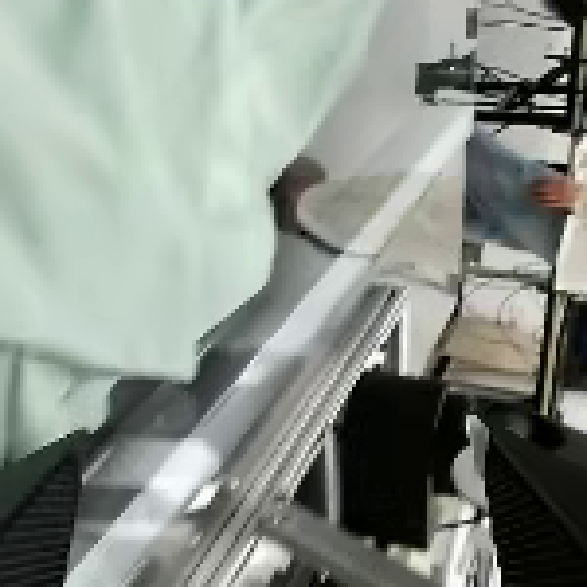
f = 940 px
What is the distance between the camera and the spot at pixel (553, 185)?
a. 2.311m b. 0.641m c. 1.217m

a

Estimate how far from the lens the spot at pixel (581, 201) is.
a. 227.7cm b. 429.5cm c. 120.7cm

a

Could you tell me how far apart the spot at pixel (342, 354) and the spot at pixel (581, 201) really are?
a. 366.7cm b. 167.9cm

b

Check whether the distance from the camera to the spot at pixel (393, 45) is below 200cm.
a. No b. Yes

b

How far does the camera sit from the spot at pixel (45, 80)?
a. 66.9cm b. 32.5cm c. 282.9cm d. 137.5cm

b

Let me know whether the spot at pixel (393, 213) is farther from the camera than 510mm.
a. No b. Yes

b

